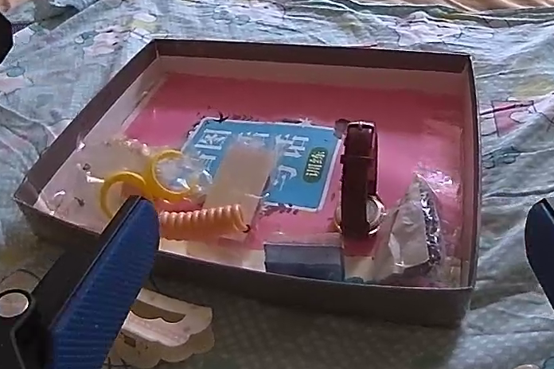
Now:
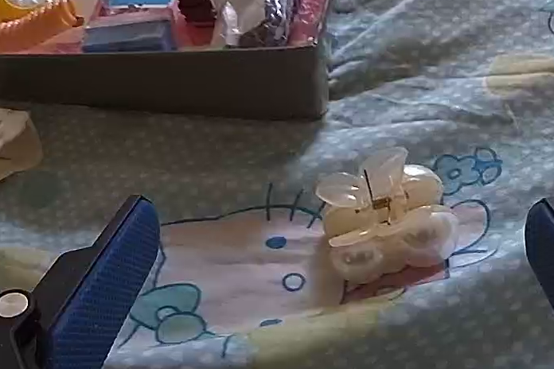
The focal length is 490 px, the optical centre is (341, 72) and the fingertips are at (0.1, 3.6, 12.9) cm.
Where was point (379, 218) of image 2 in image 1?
out of view
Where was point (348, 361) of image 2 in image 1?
out of view
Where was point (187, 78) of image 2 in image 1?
[363, 300]
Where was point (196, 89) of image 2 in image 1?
[363, 305]
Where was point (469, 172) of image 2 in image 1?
out of view
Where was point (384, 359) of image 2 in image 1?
out of view
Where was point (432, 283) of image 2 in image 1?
out of view
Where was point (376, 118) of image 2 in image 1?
[501, 327]
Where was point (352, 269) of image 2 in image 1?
out of view
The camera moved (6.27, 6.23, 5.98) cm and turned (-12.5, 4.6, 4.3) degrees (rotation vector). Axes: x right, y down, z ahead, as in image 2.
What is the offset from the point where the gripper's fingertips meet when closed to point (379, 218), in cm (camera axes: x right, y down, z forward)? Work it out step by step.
Match in image 1: out of view, so can't triangulate
Depth by eye ≈ 15.1 cm
Right of the camera ≈ 1.2 cm
Down from the camera ≈ 4.7 cm
Offset = (right, down, depth) - fingertips = (1.2, 4.7, 15.1) - (0.1, 3.6, 12.9) = (1.1, 1.1, 2.2) cm
If I closed now, would that point be between the fingertips? no
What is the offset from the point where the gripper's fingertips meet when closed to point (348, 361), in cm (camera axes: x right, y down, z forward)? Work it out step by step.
Match in image 1: out of view, so can't triangulate
Depth by eye ≈ 12.3 cm
Right of the camera ≈ 0.2 cm
Down from the camera ≈ 8.3 cm
Offset = (right, down, depth) - fingertips = (0.2, 8.3, 12.3) - (0.1, 3.6, 12.9) = (0.1, 4.7, -0.6) cm
If I closed now, would that point be between the fingertips? no
